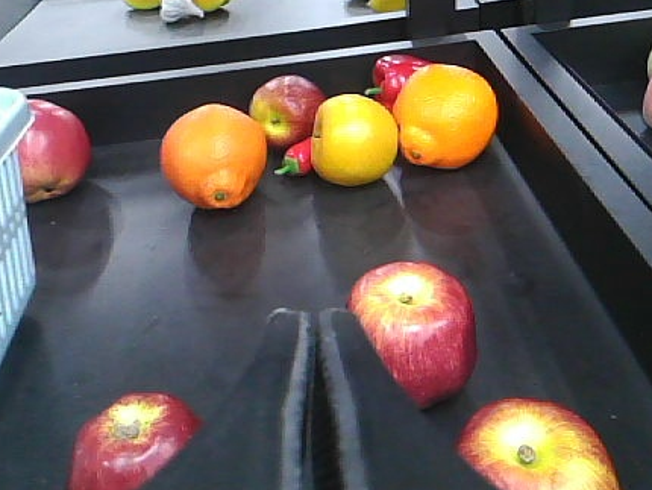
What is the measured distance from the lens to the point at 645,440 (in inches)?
16.39

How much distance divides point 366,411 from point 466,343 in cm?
34.6

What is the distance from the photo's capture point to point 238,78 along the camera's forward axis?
0.784m

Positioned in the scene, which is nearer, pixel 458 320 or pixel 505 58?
pixel 458 320

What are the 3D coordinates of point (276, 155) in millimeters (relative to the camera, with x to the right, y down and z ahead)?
(-49, -90, 746)

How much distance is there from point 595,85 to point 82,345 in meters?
0.584

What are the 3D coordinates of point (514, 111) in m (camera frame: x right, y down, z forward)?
(0.169, -0.120, 0.665)

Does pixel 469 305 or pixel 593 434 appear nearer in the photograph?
pixel 593 434

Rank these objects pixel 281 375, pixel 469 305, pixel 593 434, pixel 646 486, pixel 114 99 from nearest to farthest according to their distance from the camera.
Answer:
pixel 281 375, pixel 593 434, pixel 646 486, pixel 469 305, pixel 114 99

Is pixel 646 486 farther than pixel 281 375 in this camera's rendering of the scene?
Yes

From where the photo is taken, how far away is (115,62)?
34.38 inches

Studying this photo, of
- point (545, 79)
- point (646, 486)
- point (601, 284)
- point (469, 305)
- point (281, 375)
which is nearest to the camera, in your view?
point (281, 375)

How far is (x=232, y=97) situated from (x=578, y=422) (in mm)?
554

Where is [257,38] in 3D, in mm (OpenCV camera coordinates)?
(-82, -244, 869)

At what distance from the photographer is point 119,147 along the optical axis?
81.5 centimetres

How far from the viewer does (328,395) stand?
0.315 ft

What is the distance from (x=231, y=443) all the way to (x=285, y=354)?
0.022m

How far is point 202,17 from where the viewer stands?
117.9cm

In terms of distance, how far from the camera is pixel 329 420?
9.5cm

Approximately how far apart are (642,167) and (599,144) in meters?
0.044

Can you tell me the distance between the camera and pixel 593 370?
46.2 cm

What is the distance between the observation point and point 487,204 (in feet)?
2.074

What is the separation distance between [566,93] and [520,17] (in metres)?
0.260
